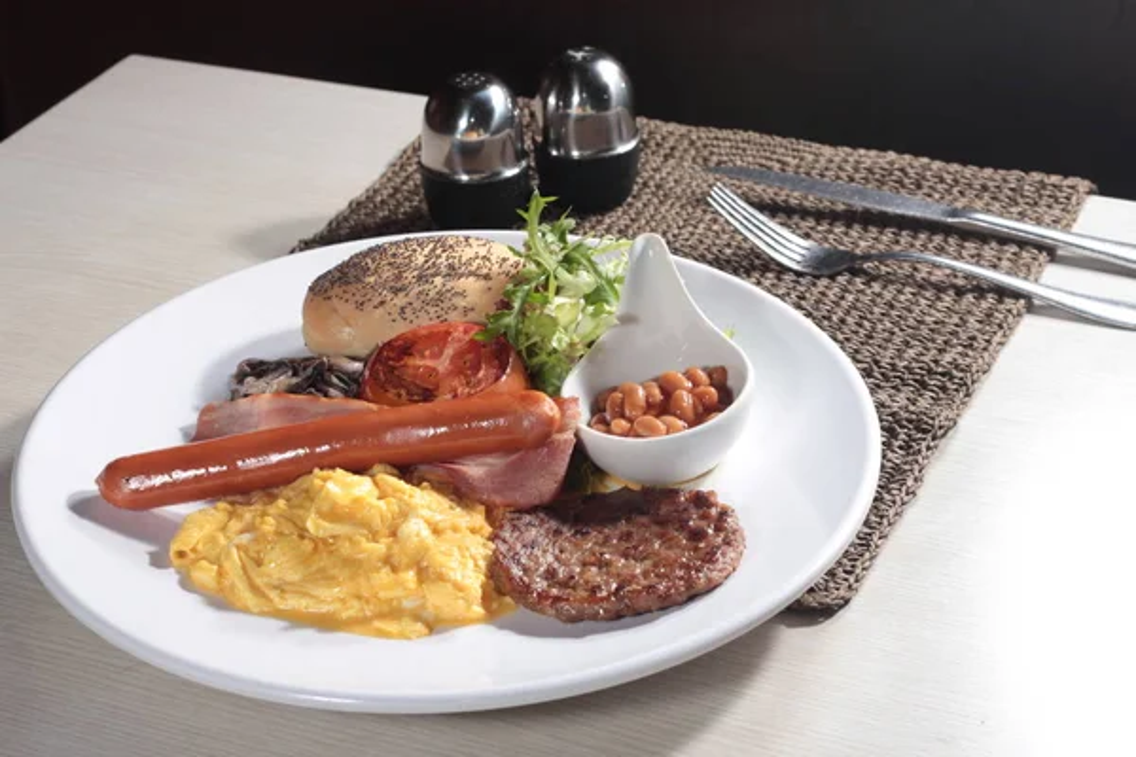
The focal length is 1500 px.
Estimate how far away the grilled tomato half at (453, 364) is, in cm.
59.1
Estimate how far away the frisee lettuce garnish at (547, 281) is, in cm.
61.3
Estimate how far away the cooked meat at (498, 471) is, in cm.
52.5
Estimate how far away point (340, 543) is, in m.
0.486
